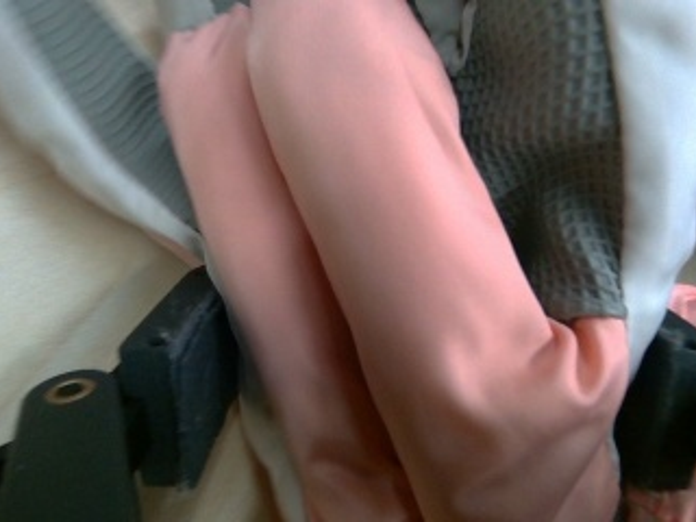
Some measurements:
From the camera, how far is the spot at (75, 357)?
(1) 8.9 cm
(2) 4.2 cm
Answer: 1
How much is the distance from the spot at (673, 366) to the pink glove at (405, 283)?
(1) 2.5 cm
(2) 0.9 cm
(3) 4.3 cm
(4) 1.5 cm
Answer: 3
dist the spot at (307, 336) to the spot at (496, 120)?
(1) 4.4 cm
(2) 21.5 cm
(3) 12.7 cm
(4) 7.5 cm
Answer: 1
What's the camera's distance to the pink glove at (405, 283)?
(1) 3.1 cm
(2) 6.3 cm
Answer: 2
What is the distance between the camera and the spot at (655, 112)?
(1) 65.2 cm
(2) 13.7 cm
(3) 29.9 cm
(4) 6.3 cm
Answer: 4
